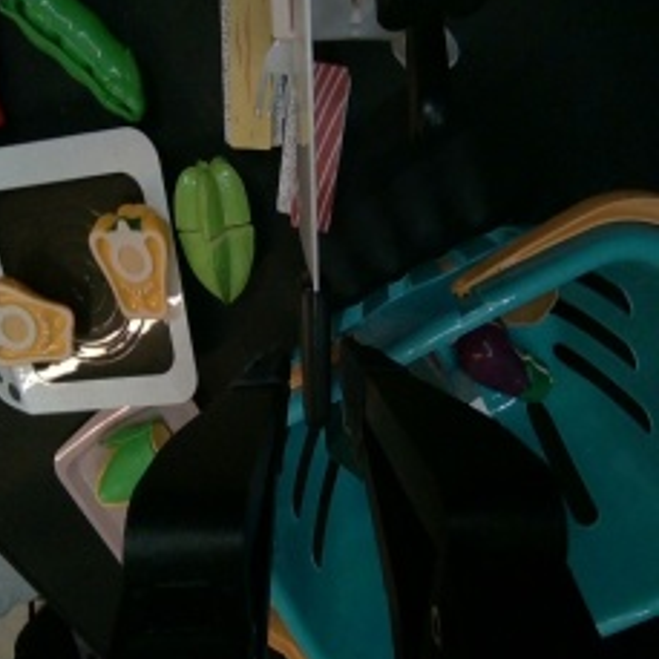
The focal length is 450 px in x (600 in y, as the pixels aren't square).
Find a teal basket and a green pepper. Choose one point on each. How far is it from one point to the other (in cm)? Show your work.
Teal basket: pixel (600, 343), depth: about 28.5 cm
Green pepper: pixel (211, 208), depth: about 29.1 cm
Gap in the image plane: about 25.6 cm
Depth gap = 29.1 - 28.5 = 0.6 cm
Total distance = sqrt(gap in the image plane^2 + depth gap^2) = sqrt(25.6^2 + 0.6^2) = 25.6 cm
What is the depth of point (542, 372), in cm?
32.9
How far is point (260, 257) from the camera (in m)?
0.342
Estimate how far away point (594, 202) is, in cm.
19.2
